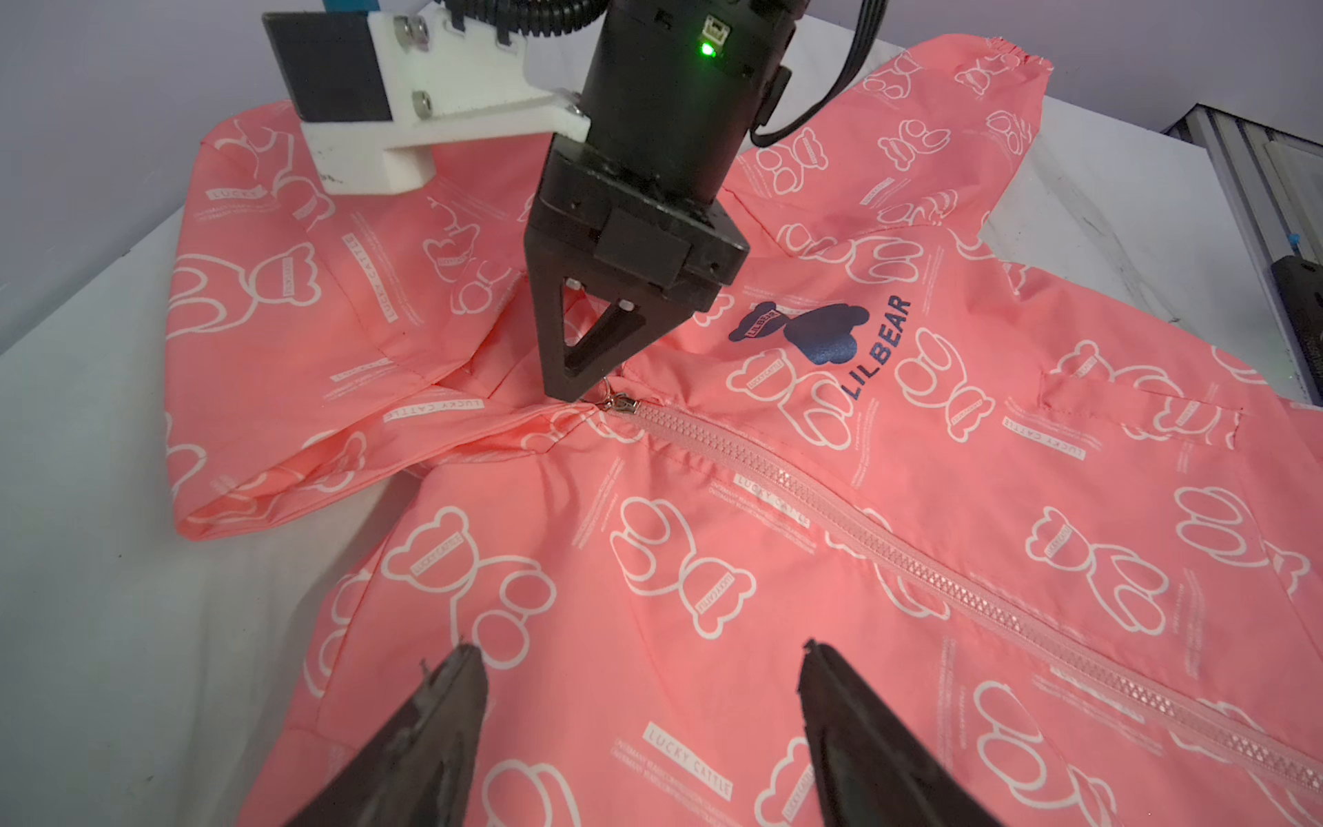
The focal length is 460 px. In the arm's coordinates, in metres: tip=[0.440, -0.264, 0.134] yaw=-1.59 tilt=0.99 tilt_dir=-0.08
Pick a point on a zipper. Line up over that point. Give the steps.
Zipper: pixel (898, 556)
Going straight down, the gripper lands at: (636, 679)
Offset right in the image: about 0.126 m
Offset up in the image: about 0.047 m
Image right, in the arm's axes = (cos(yaw), sin(yaw)) = (cos(-1.59), sin(-1.59)) = (-0.019, -1.000)
Image up, in the arm's axes = (-sin(yaw), cos(yaw)) = (1.000, -0.019)
Move = offset right * image right + offset up * image up = 0.126 * (-0.019, -1.000) + 0.047 * (1.000, -0.019) = (0.045, -0.127) m
Target = tip + move = (0.440, -0.264) + (0.045, -0.127) = (0.485, -0.391) m
Length of the move = sqrt(0.045^2 + (-0.127)^2) = 0.135 m
Lined up already (within 0.02 m)? 0.135 >= 0.02, so no
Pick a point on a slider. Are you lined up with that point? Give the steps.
Slider: pixel (625, 404)
Going straight down, the gripper lands at: (636, 679)
Offset right in the image: about -0.007 m
Offset up in the image: about 0.110 m
Image right, in the arm's axes = (cos(yaw), sin(yaw)) = (cos(-1.59), sin(-1.59)) = (-0.019, -1.000)
Image up, in the arm's axes = (-sin(yaw), cos(yaw)) = (1.000, -0.019)
Move = offset right * image right + offset up * image up = -0.007 * (-0.019, -1.000) + 0.110 * (1.000, -0.019) = (0.110, 0.005) m
Target = tip + move = (0.440, -0.264) + (0.110, 0.005) = (0.550, -0.259) m
Length of the move = sqrt(0.110^2 + 0.005^2) = 0.110 m
Lined up (within 0.02 m)? 0.110 >= 0.02, so no
